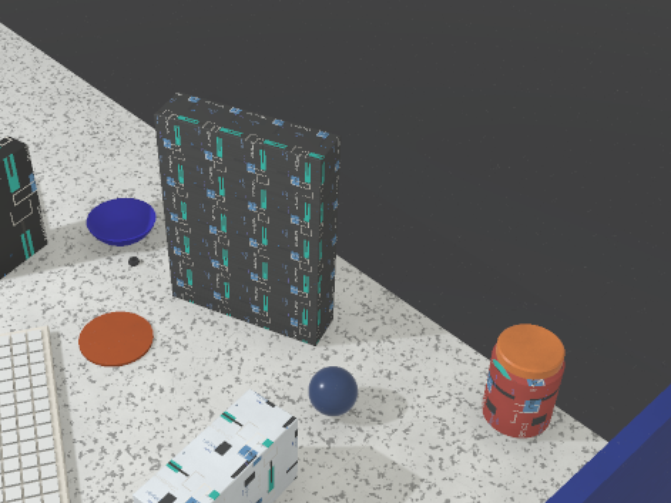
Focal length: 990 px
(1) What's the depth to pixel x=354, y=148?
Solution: 2620 mm.
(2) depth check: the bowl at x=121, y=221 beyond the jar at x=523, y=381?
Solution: Yes.
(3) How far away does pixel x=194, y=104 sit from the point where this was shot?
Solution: 1114 mm.
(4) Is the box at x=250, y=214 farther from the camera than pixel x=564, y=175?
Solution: No.
